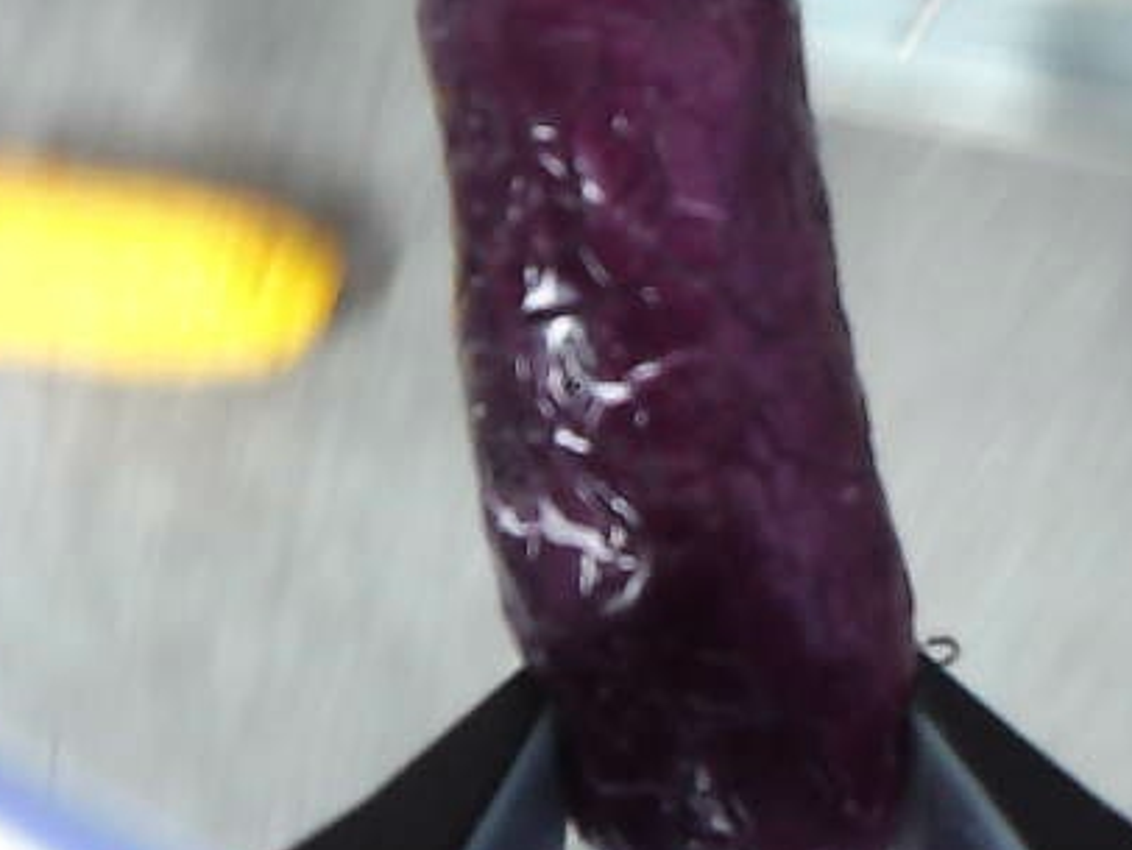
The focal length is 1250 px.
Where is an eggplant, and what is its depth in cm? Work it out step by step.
Position in the image: (681, 497)
Edge pixels: (465, 378), (844, 315)
Span in pixels = √((844 - 465)² + (378 - 315)²) = 384 px
Actual span ≈ 3.3 cm
Distance from the camera = focal length × actual span / span in pixels = 1250 × 3.3 / 384 = 10.7 cm
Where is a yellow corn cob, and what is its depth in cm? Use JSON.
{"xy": [37, 263], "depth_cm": 30.0}
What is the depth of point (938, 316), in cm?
25.6
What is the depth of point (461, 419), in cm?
30.5
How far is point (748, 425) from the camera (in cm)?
10.2
